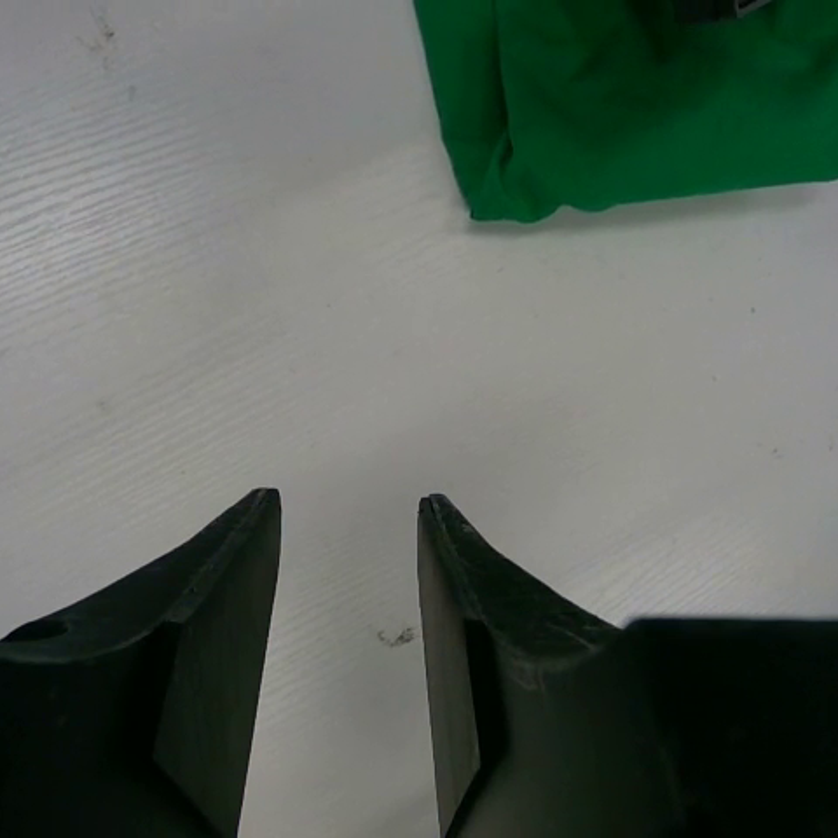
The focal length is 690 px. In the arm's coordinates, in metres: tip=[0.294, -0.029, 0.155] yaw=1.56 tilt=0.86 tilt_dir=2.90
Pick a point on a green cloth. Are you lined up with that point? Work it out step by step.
Green cloth: pixel (576, 103)
Going straight down, the gripper lands at: (271, 453)
Error right in the image: about 0.116 m
Error up in the image: about 0.139 m
Image right, in the arm's axes = (cos(yaw), sin(yaw)) = (cos(1.56), sin(1.56)) = (0.011, 1.000)
Image up, in the arm's axes = (-sin(yaw), cos(yaw)) = (-1.000, 0.011)
Move = error right * image right + error up * image up = 0.116 * (0.011, 1.000) + 0.139 * (-1.000, 0.011) = (-0.138, 0.118) m
New position = tip + move = (0.294, -0.029) + (-0.138, 0.118) = (0.156, 0.089) m
Length of the move = sqrt((-0.138)^2 + 0.118^2) = 0.182 m
Lined up (within 0.02 m)? 0.182 >= 0.02, so no
